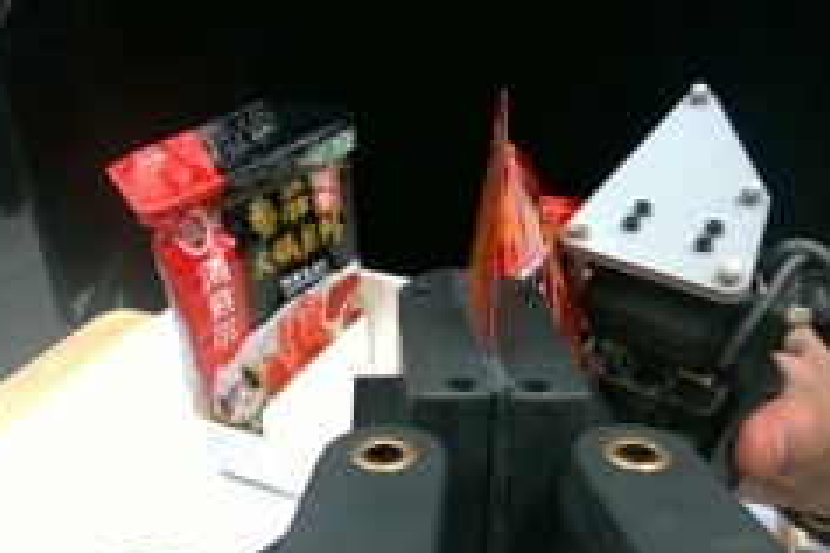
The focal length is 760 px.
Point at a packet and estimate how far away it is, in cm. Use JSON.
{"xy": [232, 187], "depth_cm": 41.5}
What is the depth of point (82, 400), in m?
0.569
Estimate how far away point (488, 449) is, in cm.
8.9
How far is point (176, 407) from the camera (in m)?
0.559
